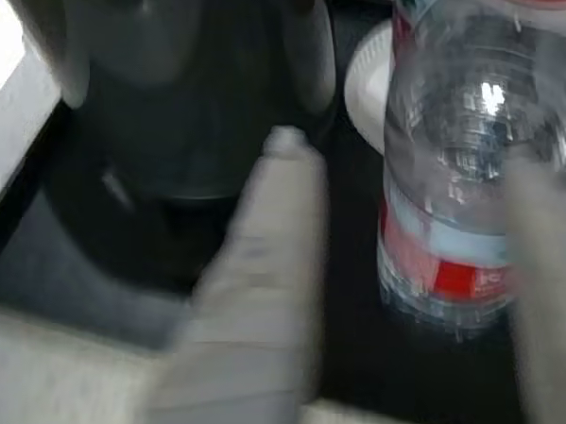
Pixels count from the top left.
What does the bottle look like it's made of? Clear plastic
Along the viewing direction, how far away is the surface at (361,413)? The surface at (361,413) has a depth from the camera of 10.7 in.
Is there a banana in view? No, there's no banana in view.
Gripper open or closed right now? Open
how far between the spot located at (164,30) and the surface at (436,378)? The distance of the spot located at (164,30) from the surface at (436,378) is about 7.4 in.
